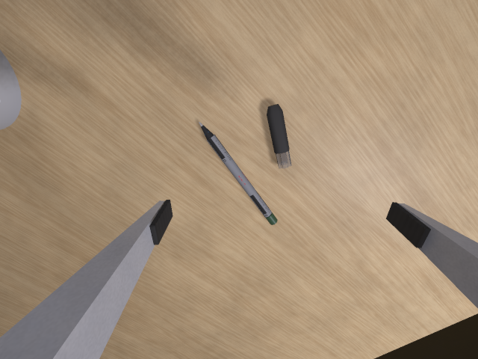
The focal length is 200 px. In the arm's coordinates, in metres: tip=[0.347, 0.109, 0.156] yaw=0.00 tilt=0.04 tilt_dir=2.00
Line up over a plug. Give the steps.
Plug: pixel (278, 135)
Going straight down, the gripper lands at: (261, 148)
Offset right in the image ~ 0.013 m
Offset up in the image ~ 0.015 m
Image right, in the arm's axes = (cos(yaw), sin(yaw)) = (cos(0.00), sin(0.00)) = (1.000, 0.000)
Image up, in the arm's axes = (-sin(yaw), cos(yaw)) = (0.000, 1.000)
Move = offset right * image right + offset up * image up = 0.013 * (1.000, 0.000) + 0.015 * (0.000, 1.000) = (0.013, 0.015) m
Target = tip + move = (0.347, 0.109) + (0.013, 0.015) = (0.360, 0.124) m
Length of the move = sqrt(0.013**2 + 0.015**2) = 0.01985 m
Lined up before moving (within 0.02 m)? 0.01985 < 0.02, so yes
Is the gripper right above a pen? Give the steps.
Pen: pixel (238, 175)
Going straight down, the gripper lands at: (261, 148)
Offset right in the image ~ -0.021 m
Offset up in the image ~ -0.024 m
Image right, in the arm's axes = (cos(yaw), sin(yaw)) = (cos(0.00), sin(0.00)) = (1.000, 0.000)
Image up, in the arm's axes = (-sin(yaw), cos(yaw)) = (0.000, 1.000)
Move = offset right * image right + offset up * image up = -0.021 * (1.000, 0.000) + (-0.024) * (0.000, 1.000) = (-0.021, -0.024) m
Target = tip + move = (0.347, 0.109) + (-0.021, -0.024) = (0.326, 0.085) m
Length of the move = sqrt((-0.021)**2 + (-0.024)**2) = 0.032 m
Lined up (within 0.02 m)? 0.032 >= 0.02, so no
